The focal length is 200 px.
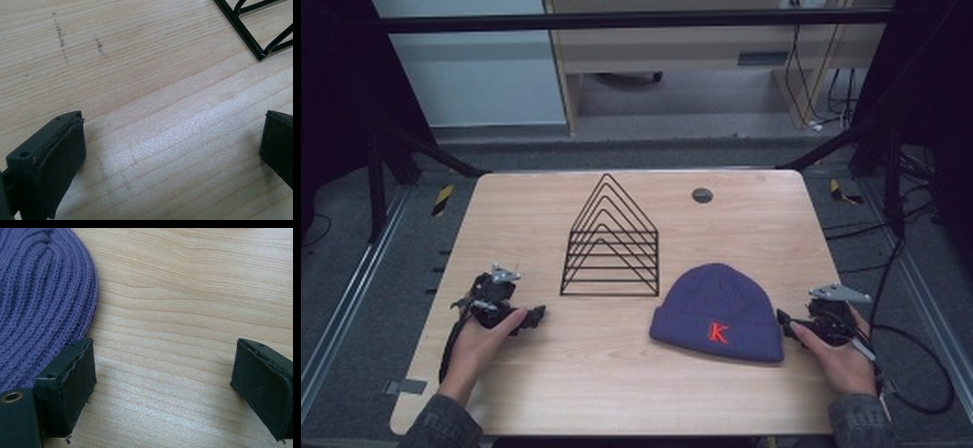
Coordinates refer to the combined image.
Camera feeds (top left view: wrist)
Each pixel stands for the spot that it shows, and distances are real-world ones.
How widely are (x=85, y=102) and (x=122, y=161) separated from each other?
1.53 inches

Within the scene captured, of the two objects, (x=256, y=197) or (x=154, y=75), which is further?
(x=154, y=75)

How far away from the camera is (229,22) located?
0.421 feet

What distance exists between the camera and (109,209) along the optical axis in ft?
0.309

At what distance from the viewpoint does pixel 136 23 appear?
0.425 feet

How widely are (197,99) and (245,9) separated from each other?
2.82 inches

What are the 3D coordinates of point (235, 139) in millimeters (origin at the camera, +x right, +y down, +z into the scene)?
(46, 15, 102)

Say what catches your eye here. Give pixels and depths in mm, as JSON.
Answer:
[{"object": "rack", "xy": [240, 28], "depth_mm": 124}]

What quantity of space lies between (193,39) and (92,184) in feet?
0.330

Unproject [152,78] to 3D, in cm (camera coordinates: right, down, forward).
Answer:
(0.3, -1.8, 11.6)

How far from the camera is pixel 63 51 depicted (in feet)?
0.408

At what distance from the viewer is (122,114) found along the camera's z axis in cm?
11.0

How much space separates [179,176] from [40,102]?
0.280ft

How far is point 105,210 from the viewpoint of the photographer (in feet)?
0.308

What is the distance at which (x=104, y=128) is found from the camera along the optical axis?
10.7 centimetres

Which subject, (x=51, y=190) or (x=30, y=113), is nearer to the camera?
(x=51, y=190)

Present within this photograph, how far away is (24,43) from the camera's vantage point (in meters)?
0.127

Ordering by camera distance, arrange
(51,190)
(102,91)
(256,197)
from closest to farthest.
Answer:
(51,190)
(256,197)
(102,91)
